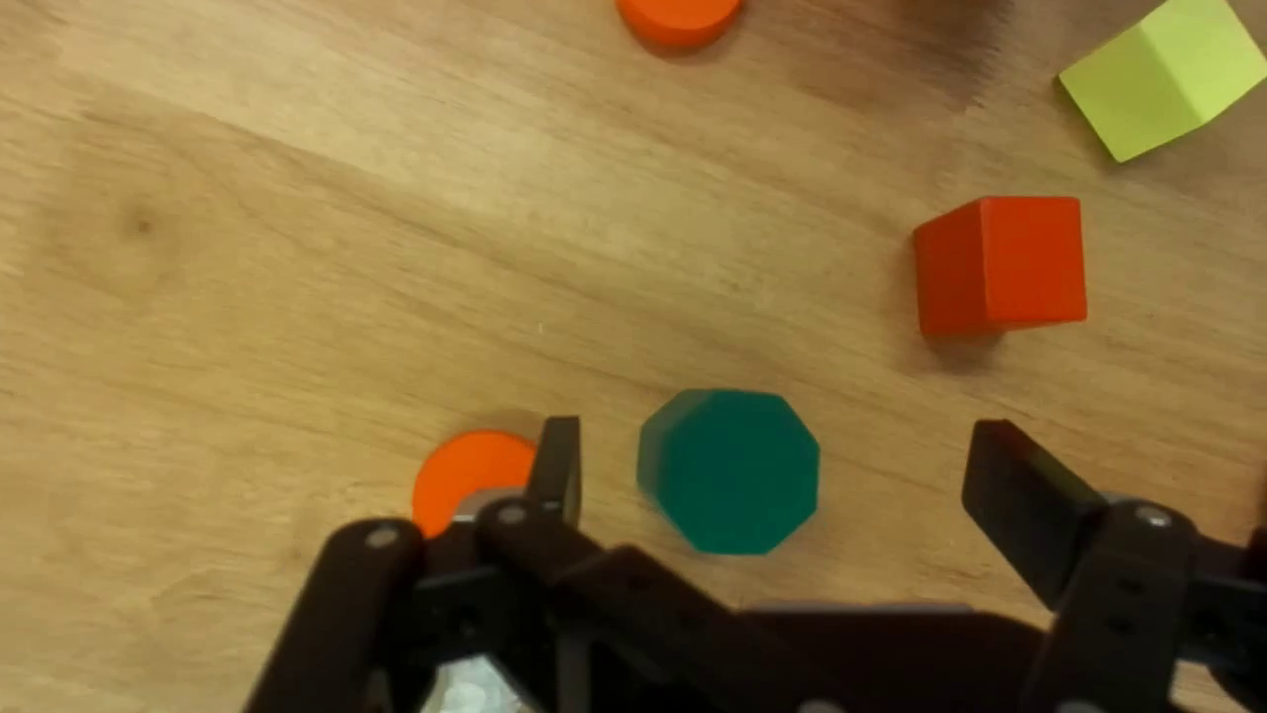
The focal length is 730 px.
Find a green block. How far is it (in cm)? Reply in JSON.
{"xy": [728, 447], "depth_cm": 16.2}
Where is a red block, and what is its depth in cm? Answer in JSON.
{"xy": [1001, 249], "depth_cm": 18.2}
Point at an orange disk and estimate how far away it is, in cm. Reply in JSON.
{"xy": [481, 461], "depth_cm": 18.4}
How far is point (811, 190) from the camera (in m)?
0.21
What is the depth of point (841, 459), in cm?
20.8
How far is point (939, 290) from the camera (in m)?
0.20
